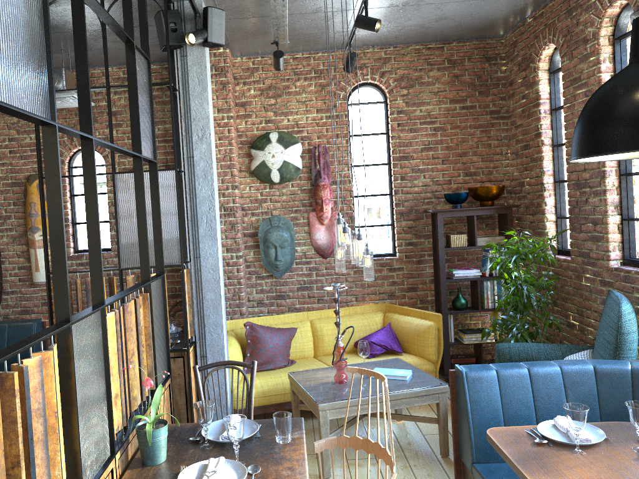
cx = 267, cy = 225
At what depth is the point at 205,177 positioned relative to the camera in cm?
403

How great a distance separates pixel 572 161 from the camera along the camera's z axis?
1.99 metres

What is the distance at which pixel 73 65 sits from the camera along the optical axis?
17.8 ft

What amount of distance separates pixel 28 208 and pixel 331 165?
10.1 ft

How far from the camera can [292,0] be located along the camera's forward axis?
13.6 ft

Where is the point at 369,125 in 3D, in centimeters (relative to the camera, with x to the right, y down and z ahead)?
(104, -102, 560)

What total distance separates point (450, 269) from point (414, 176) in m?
0.99

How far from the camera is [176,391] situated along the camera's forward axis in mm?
3818

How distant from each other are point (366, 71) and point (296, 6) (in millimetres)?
1432

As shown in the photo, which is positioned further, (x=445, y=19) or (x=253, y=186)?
(x=253, y=186)

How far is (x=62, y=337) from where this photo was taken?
1826 mm

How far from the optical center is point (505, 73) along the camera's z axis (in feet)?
17.7

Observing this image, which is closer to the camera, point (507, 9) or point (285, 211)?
point (507, 9)

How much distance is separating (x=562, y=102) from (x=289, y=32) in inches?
94.1

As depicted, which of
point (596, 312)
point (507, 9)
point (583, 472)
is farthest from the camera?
point (507, 9)

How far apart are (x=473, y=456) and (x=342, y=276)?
2750mm

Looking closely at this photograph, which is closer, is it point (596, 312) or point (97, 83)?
point (596, 312)

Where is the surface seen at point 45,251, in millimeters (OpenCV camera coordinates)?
(-1540, 179, 3827)

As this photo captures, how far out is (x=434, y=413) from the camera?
4.55 meters

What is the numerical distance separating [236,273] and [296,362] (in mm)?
992

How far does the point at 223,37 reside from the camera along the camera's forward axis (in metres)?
3.91

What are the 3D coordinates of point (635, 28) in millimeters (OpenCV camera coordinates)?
(1207, -647, 1805)

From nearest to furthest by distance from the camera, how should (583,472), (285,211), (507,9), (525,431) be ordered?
1. (583,472)
2. (525,431)
3. (507,9)
4. (285,211)
